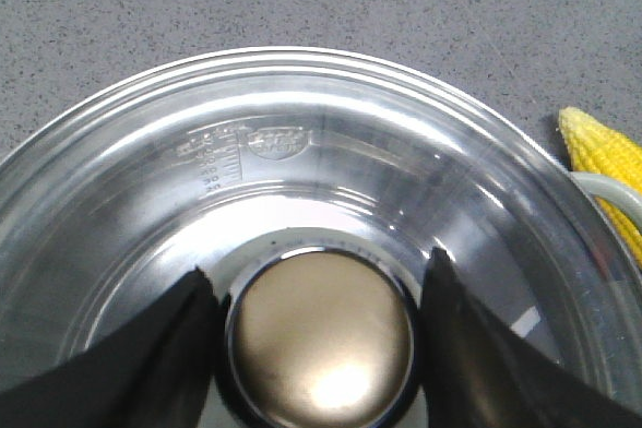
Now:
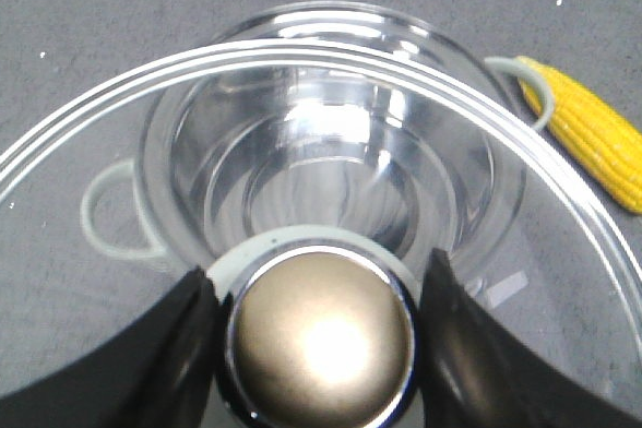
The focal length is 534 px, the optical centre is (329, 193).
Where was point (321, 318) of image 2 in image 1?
moved
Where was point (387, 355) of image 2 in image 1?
moved
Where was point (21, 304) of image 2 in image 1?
out of view
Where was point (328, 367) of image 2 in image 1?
moved
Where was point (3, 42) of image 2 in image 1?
out of view
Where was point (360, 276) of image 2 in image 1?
moved
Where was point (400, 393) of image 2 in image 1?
moved
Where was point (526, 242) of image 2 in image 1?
hidden
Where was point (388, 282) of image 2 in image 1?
moved
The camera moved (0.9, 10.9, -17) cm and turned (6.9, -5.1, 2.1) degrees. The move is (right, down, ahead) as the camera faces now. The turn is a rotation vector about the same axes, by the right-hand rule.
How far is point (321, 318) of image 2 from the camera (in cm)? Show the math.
In image 1: it moved, so can't triangulate
Depth ~ 10.8 cm
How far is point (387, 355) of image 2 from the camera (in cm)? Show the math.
In image 1: it moved, so can't triangulate
Depth ~ 10.6 cm
